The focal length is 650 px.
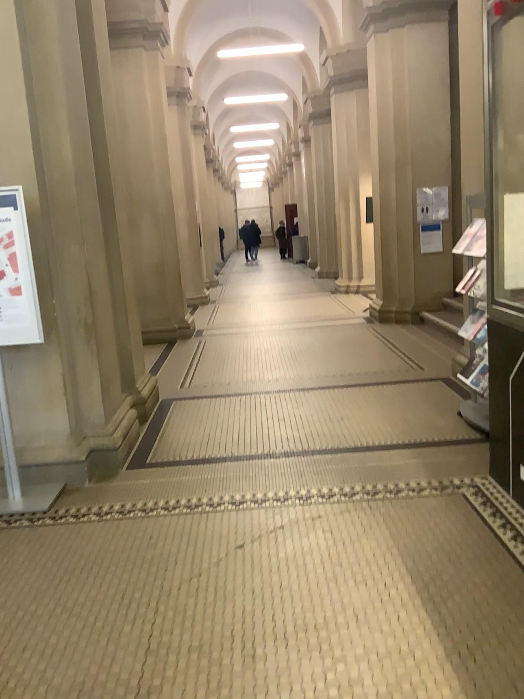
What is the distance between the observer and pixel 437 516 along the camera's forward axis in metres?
3.28

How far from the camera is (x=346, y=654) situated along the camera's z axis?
2.30 m

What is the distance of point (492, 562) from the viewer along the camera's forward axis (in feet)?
9.26

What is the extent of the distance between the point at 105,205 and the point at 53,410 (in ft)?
4.58

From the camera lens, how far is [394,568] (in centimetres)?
283

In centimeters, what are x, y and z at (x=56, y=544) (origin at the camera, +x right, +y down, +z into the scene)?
(-104, 99, 329)

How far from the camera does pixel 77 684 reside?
2.23 meters

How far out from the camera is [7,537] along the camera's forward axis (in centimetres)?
340

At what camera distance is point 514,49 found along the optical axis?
13.7 ft

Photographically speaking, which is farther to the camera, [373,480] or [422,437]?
[422,437]

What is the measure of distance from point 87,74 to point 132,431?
7.97 feet

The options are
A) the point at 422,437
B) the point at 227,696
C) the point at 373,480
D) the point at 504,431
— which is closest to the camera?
the point at 227,696

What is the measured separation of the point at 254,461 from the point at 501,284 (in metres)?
1.90

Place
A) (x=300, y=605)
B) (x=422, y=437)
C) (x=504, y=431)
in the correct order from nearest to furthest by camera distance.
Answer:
(x=300, y=605)
(x=504, y=431)
(x=422, y=437)

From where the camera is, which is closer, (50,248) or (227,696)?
(227,696)

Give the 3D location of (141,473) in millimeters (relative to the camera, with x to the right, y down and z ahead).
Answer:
(-777, 803, 4182)

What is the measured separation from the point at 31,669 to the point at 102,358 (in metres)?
2.33

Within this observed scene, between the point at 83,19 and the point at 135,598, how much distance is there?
3576 mm

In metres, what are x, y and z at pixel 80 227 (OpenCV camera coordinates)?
(-1.15, -0.78, 4.06)

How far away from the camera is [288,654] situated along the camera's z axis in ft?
7.62

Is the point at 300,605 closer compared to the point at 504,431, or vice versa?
the point at 300,605

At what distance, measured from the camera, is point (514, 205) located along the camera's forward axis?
3.57 meters

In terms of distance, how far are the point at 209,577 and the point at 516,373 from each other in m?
1.78
